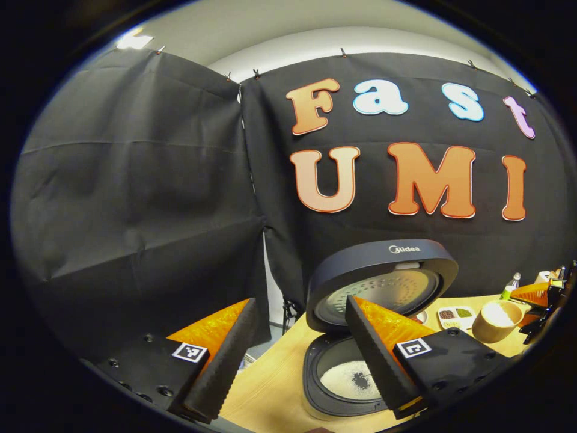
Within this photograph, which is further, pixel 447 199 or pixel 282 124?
pixel 282 124

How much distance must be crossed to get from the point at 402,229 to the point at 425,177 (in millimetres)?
248

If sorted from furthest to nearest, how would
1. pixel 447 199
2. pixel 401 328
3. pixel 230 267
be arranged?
1. pixel 230 267
2. pixel 447 199
3. pixel 401 328

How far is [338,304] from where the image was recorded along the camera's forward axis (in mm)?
275

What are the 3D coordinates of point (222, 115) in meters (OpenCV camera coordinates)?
(-0.364, -0.625, 0.865)

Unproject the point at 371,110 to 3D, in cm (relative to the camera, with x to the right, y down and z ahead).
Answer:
(34.7, -51.1, 64.3)

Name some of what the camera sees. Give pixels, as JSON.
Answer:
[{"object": "pale wooden desk", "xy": [270, 385]}, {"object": "dark round rice cooker", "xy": [354, 337]}]

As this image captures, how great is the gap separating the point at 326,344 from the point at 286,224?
0.82 m

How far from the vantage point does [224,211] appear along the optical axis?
85.1cm

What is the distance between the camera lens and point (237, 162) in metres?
0.96

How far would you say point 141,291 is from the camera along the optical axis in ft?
1.44

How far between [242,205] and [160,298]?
2.102ft

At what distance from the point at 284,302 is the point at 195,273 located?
740 millimetres

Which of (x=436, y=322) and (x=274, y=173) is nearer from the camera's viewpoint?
(x=436, y=322)

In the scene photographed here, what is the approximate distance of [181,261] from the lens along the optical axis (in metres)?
0.60

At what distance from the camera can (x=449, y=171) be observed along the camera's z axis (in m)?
0.50

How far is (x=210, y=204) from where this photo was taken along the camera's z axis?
0.77 meters

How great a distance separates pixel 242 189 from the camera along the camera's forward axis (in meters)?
0.98
